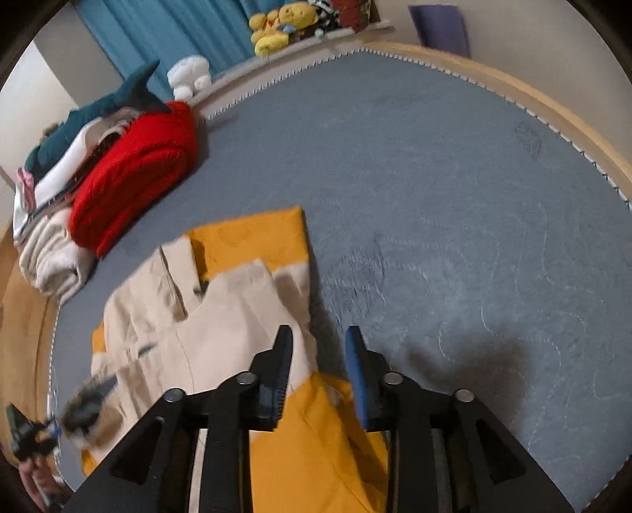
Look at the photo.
range delta the point at (x=360, y=150) minus the point at (x=472, y=329) (inches):
8
distance between the point at (x=310, y=238) and the point at (x=262, y=68) (inches):
39
the point at (x=251, y=171) distance to camera (inches):
19
the point at (x=310, y=238) camera distance (inches):
13
